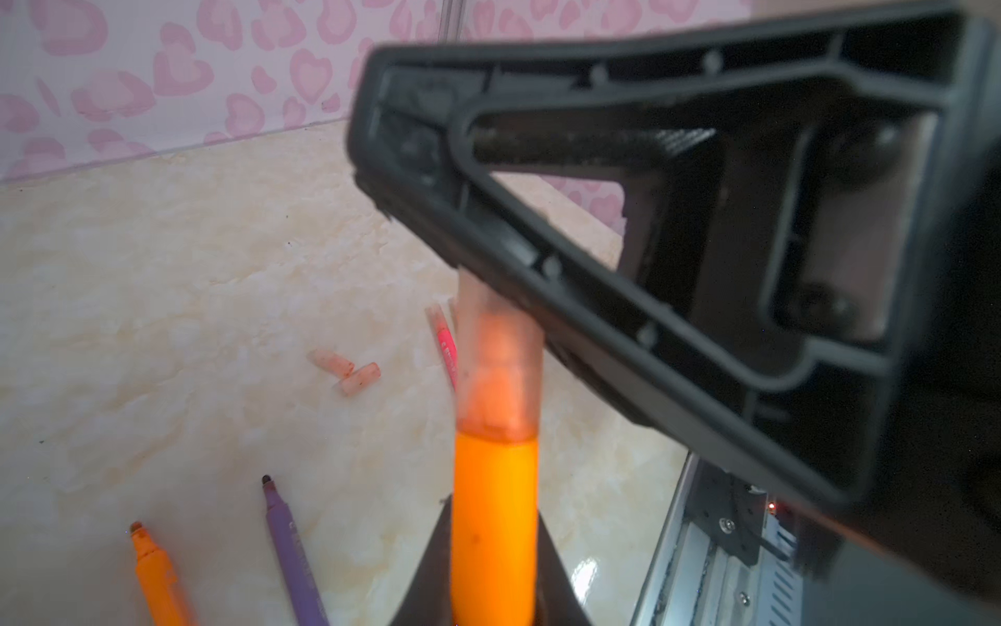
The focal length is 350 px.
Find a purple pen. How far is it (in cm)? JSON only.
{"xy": [304, 594], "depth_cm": 23.2}
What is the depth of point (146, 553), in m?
0.224
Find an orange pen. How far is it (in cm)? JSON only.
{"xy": [485, 481], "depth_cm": 6.4}
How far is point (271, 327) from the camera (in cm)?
35.1
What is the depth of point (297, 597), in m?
0.231
